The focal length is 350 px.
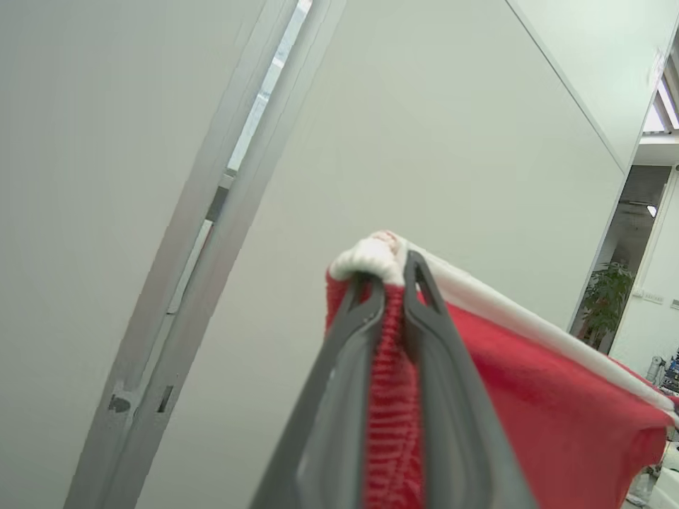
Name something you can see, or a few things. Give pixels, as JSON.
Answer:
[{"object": "red garment", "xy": [550, 396]}]

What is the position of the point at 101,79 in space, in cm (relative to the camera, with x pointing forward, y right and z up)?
(34.1, -22.5, 16.7)

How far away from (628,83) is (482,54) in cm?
55.2

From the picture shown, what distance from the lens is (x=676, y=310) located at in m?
2.972

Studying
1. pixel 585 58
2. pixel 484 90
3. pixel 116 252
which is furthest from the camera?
pixel 585 58

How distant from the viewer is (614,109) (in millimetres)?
767

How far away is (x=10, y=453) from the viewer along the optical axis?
1.252 ft

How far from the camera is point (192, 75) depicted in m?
0.376

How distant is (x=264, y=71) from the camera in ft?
1.351

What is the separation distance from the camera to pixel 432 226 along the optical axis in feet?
1.934

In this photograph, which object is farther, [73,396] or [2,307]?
[73,396]

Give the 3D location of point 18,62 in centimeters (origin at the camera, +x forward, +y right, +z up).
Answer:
(31.0, -27.9, 16.6)

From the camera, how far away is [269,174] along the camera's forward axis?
443 mm

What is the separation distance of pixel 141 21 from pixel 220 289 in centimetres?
29.3

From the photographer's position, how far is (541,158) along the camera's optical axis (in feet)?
2.273

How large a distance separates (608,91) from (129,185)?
98.7cm

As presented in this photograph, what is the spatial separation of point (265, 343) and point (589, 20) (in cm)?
89.0

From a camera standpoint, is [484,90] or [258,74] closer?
[258,74]
